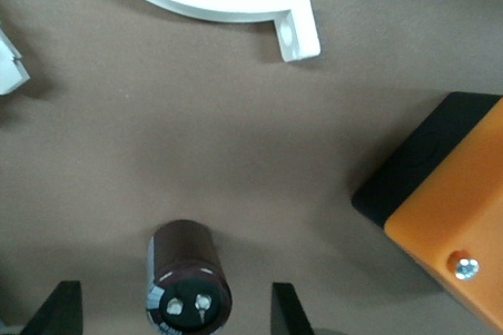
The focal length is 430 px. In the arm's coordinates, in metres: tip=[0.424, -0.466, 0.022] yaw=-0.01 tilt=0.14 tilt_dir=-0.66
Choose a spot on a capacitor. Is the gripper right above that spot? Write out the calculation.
Capacitor: at (189, 285)
Going straight down, the gripper lands at: (175, 315)
Offset right in the picture ≈ 0.005 m
Offset up in the picture ≈ 0.019 m
Picture right, in the arm's axes = (cos(yaw), sin(yaw)) = (cos(-0.01), sin(-0.01)) = (1.000, -0.010)
Picture up, in the arm's axes = (-sin(yaw), cos(yaw)) = (0.010, 1.000)
Move = offset right · picture right + offset up · picture up = 0.005 · (1.000, -0.010) + 0.019 · (0.010, 1.000) = (0.005, 0.019) m
New position = tip + move = (0.424, -0.466) + (0.005, 0.019) = (0.429, -0.447) m
Distance to move = √(0.005² + 0.019²) = 0.01965 m
Lined up (within 0.02 m)? 0.01965 < 0.02, so yes
